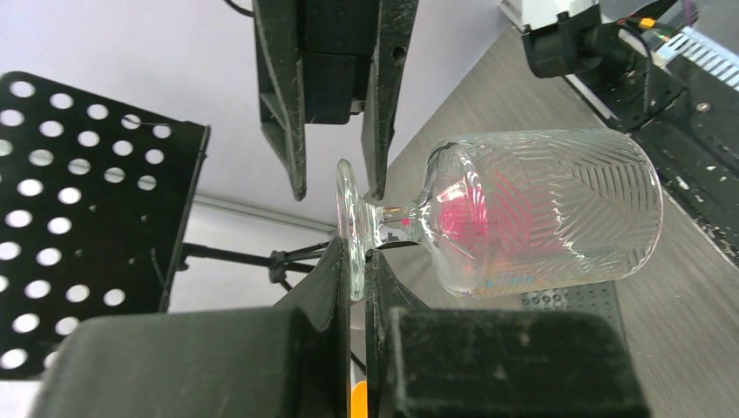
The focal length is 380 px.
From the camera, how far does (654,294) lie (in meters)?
0.425

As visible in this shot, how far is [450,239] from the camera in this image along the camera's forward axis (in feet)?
0.453

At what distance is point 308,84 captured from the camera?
23.7 cm

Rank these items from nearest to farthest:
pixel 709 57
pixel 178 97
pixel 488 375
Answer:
pixel 488 375 < pixel 709 57 < pixel 178 97

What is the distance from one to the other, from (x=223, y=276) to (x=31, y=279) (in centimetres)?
40.5

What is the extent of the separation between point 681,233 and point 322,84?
1.420 ft

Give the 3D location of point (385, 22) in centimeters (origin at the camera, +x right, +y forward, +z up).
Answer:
(0.9, 20.5, 10.3)

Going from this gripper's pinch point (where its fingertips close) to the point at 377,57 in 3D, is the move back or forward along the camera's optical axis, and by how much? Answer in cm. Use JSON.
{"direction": "forward", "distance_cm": 6.1}

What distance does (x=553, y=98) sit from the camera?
23.41 inches

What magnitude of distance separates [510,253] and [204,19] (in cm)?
71.3

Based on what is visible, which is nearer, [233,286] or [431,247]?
[431,247]

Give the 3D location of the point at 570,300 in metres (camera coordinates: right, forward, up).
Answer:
(0.266, 0.494, -0.120)

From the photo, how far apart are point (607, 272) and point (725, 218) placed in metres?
0.379

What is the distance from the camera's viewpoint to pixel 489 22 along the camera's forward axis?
0.749 m

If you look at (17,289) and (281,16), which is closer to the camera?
(281,16)

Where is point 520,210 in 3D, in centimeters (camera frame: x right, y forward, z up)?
(5.1, 12.6, 0.0)

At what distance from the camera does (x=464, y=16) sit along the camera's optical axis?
732 millimetres

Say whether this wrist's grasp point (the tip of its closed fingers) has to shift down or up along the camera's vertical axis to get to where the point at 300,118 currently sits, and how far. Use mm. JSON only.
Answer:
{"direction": "up", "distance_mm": 67}

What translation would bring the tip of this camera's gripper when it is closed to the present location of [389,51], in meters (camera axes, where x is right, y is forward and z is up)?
(0.014, 0.060, 0.107)

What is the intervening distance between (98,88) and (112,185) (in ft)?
0.945

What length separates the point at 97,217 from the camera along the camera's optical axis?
532 mm

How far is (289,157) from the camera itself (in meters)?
0.204

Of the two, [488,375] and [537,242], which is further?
[537,242]

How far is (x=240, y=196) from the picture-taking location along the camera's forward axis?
992 millimetres

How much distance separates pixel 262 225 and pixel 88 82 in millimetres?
499

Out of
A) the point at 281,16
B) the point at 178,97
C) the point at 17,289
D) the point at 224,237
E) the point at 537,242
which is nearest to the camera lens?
the point at 537,242

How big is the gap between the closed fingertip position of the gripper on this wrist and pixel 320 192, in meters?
0.904
